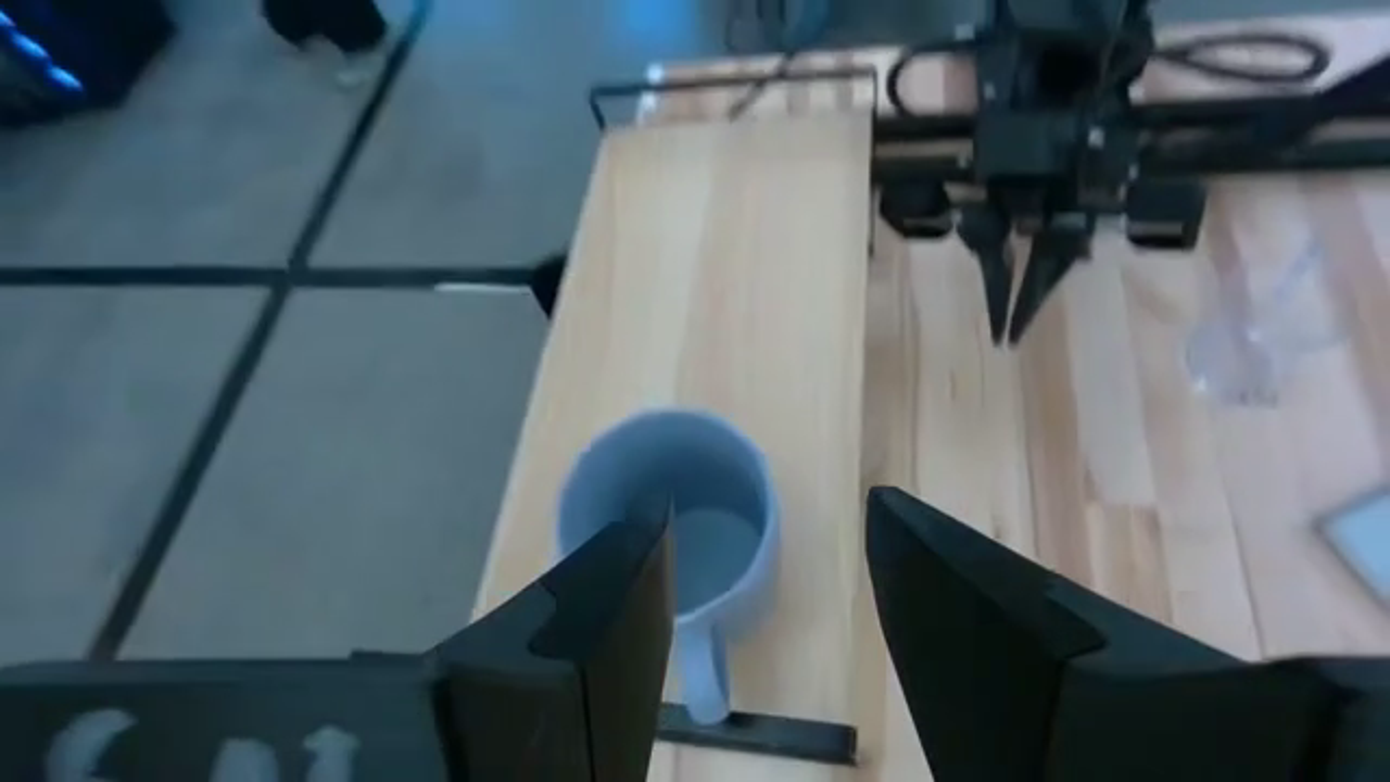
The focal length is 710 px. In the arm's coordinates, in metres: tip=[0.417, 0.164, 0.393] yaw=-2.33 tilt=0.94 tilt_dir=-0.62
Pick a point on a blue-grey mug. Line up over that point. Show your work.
Blue-grey mug: at (674, 457)
Where the gripper would land: (837, 738)
Error right in the image ≈ -0.058 m
Error up in the image ≈ 0.109 m
Image right, in the arm's axes = (cos(yaw), sin(yaw)) = (cos(-2.33), sin(-2.33)) = (-0.688, -0.725)
Image up, in the arm's axes = (-sin(yaw), cos(yaw)) = (0.725, -0.688)
Move = error right * image right + error up * image up = -0.058 * (-0.688, -0.725) + 0.109 * (0.725, -0.688) = (0.119, -0.033) m
Goal = tip + move = (0.417, 0.164) + (0.119, -0.033) = (0.536, 0.131) m
Distance to move = sqrt(0.119^2 + (-0.033)^2) = 0.123 m
Lined up already (within 0.02 m)? 0.123 >= 0.02, so no
